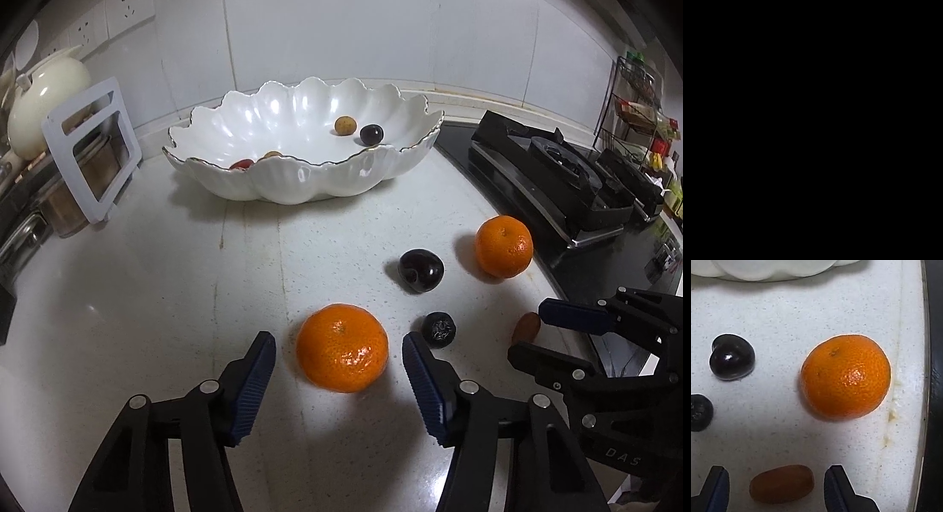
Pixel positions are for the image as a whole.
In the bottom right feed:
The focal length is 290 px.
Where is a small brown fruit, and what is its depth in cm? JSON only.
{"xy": [782, 484], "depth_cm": 12.3}
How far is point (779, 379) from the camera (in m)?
0.18
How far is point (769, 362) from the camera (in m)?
0.19
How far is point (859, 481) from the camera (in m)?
0.13
